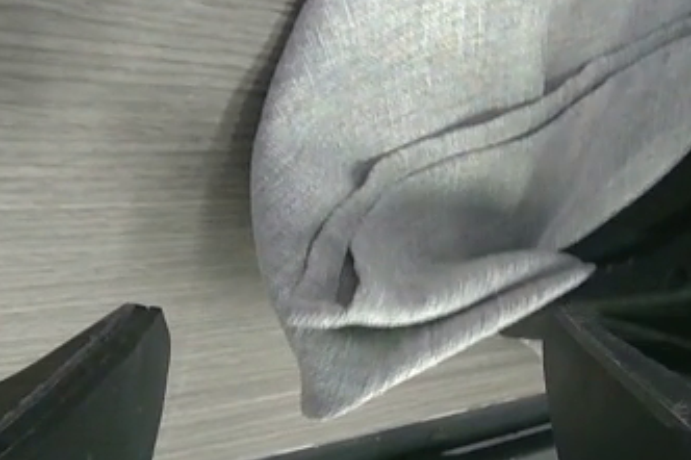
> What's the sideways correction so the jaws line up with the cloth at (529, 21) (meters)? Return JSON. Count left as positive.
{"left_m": -0.053}
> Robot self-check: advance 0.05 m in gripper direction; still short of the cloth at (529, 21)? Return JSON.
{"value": true}
